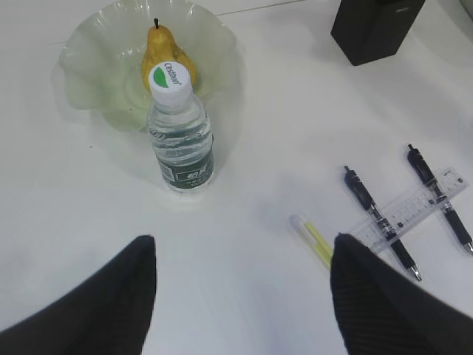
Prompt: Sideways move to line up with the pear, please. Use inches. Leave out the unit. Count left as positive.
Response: +4

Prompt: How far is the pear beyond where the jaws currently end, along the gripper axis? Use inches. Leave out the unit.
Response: 14

